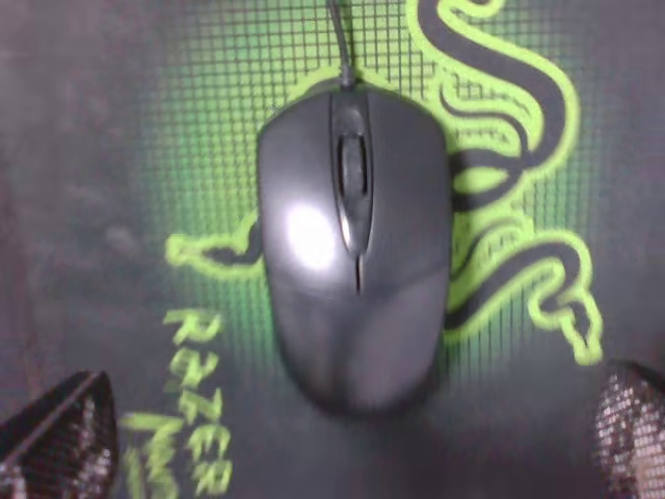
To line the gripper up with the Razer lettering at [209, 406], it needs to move 45 mm to the left.
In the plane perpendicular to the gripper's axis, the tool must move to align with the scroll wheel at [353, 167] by 5 mm to the right and 26 mm up.
